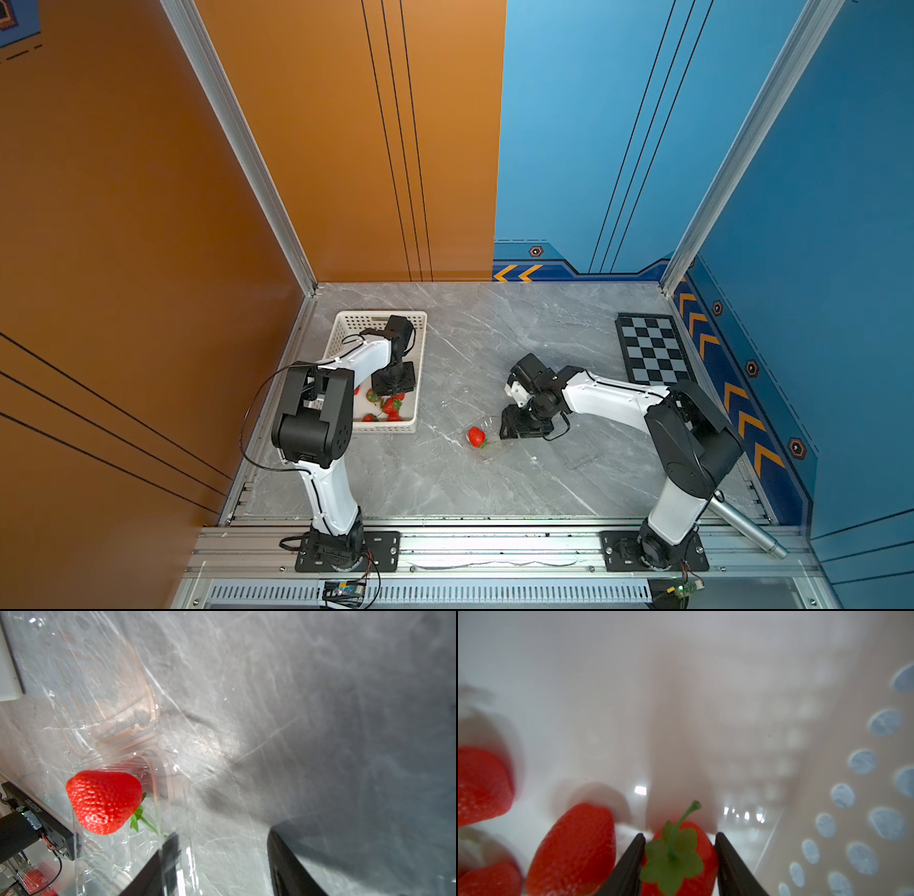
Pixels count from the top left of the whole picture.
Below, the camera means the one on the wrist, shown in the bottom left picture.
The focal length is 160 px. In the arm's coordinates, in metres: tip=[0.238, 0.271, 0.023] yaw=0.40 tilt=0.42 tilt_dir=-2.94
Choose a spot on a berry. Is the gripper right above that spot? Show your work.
Berry: pixel (105, 801)
Spot straight below the gripper: (231, 825)
Offset right in the picture ≈ -0.075 m
Offset up in the picture ≈ 0.016 m
Picture right, in the arm's axes = (cos(yaw), sin(yaw)) = (cos(0.40), sin(0.40)) = (0.921, 0.389)
Picture up, in the arm's axes = (-sin(yaw), cos(yaw)) = (-0.389, 0.921)
Move = offset right × picture right + offset up × picture up = -0.075 × (0.921, 0.389) + 0.016 × (-0.389, 0.921) = (-0.075, -0.014) m
New position = tip + move = (0.238, 0.271) + (-0.075, -0.014) = (0.163, 0.257) m
Length of the move = √((-0.075)² + (-0.014)²) = 0.076 m
Lined up (within 0.02 m)? 0.076 ≥ 0.02, so no
